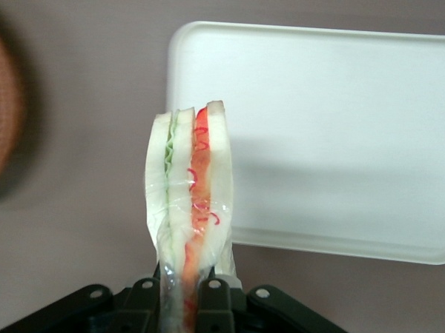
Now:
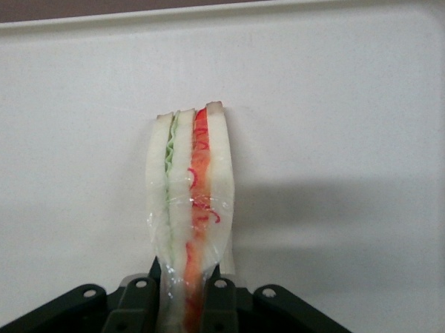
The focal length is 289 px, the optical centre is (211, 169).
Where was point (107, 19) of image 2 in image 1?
[286, 26]
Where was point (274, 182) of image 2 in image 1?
[367, 144]
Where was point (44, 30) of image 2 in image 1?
[244, 28]
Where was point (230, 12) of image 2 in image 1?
[365, 33]
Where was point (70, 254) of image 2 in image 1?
[232, 170]
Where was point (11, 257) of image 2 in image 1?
hidden
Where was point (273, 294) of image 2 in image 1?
on the gripper
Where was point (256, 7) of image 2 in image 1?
[383, 32]
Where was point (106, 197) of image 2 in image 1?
[262, 138]
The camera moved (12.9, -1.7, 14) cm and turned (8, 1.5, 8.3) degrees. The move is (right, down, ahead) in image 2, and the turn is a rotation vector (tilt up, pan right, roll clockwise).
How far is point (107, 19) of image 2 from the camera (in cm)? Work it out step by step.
Match in image 1: (286, 26)
Lens distortion: small
Corrected for the turn = (286, 26) rotated by (-8, -1.5, -8.3) degrees = (257, 66)
Disparity in x = 257 - 107 = 150 px
Pixels from centre = 257 - 211 = 46 px
Depth = (focal length * move right - pixels from centre * move ahead) / disparity = (289 * 12.9 - 46 * 14) / 150 = (3728.1 - 644) / 150 = 3084.1 / 150 = 20.6 cm
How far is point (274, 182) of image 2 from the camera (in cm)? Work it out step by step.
Match in image 1: (367, 144)
Lens distortion: small
Corrected for the turn = (367, 144) rotated by (-8, -1.5, -8.3) degrees = (354, 163)
Disparity in x = 354 - 274 = 80 px
Pixels from centre = 354 - 211 = 143 px
Depth = (focal length * move right - pixels from centre * move ahead) / disparity = (289 * 12.9 - 143 * 14) / 80 = (3728.1 - 2002) / 80 = 1726.1 / 80 = 21.6 cm
